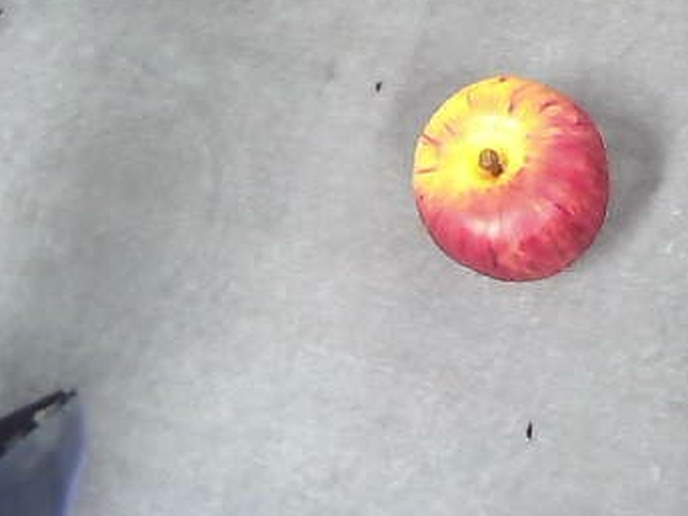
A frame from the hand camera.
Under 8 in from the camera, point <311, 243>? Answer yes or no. No.
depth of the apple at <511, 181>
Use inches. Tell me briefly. The apple at <511, 181> appears at a camera distance of 11.9 in.
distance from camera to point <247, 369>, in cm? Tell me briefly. The estimated depth of point <247, 369> from the camera is 37.9 cm.
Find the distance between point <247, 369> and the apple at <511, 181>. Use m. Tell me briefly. distance from point <247, 369> to the apple at <511, 181> is roughly 0.143 m
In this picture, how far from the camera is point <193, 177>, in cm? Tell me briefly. Point <193, 177> appears at a camera distance of 41.5 cm.
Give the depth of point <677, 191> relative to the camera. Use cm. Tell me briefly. The distance between the lens and point <677, 191> is 34.4 cm.
